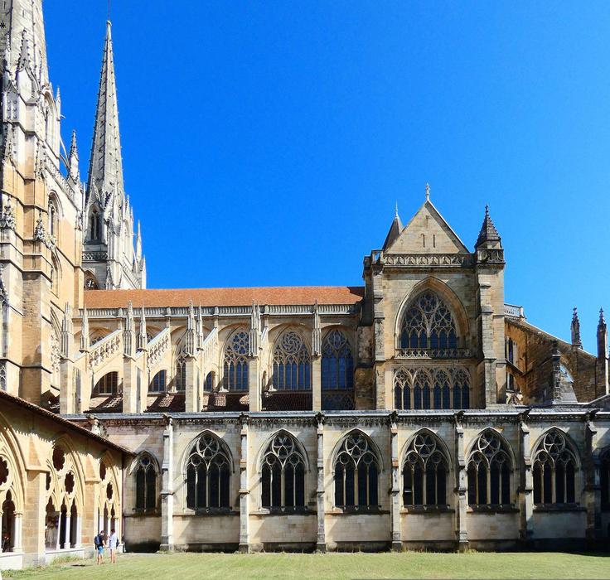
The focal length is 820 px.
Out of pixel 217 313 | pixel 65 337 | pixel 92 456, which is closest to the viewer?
pixel 92 456

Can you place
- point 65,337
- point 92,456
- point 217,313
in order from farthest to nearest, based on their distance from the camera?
point 217,313 → point 65,337 → point 92,456

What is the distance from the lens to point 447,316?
4806 centimetres

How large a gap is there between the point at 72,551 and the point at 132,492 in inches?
251

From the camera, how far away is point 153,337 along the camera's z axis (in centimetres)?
5353

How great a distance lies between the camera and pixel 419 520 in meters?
34.3

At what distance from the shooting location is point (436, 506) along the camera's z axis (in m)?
34.5

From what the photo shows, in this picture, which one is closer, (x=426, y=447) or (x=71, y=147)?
(x=426, y=447)

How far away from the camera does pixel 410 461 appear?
3475cm

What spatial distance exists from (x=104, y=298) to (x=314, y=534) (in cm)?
2861

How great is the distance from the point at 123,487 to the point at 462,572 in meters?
15.9

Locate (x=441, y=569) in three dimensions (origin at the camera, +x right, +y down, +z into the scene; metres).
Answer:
(4.18, 8.58, 25.25)

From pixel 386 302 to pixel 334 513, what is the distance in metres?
16.4

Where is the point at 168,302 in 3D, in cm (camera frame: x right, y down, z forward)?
(-915, 86, 5522)

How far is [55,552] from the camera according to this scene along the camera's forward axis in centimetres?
2678

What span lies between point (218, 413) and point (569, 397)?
1828 cm

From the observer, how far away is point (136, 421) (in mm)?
34844

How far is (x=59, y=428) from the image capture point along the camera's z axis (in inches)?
1062

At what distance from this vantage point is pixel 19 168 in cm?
5050

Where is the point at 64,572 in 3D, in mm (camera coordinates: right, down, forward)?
(-6824, 8022, 23328)

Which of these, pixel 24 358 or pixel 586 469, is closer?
pixel 586 469

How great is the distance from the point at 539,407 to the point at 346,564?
17.4m
